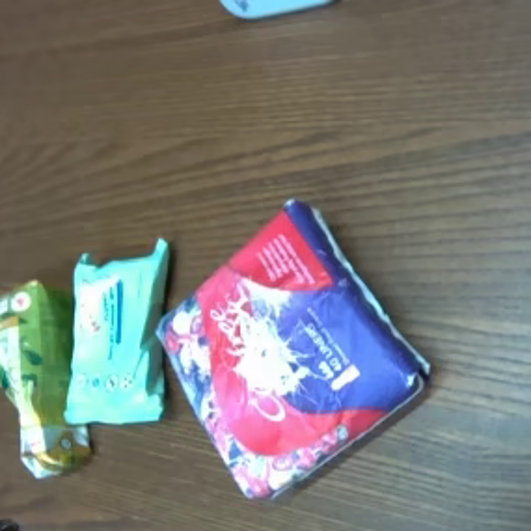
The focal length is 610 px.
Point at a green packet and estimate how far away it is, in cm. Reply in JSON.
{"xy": [30, 315], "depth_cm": 44.5}
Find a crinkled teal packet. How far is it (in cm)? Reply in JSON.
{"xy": [118, 381], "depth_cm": 42.4}
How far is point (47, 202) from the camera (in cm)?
50.6
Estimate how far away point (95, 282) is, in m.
0.435
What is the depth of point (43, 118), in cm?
52.0
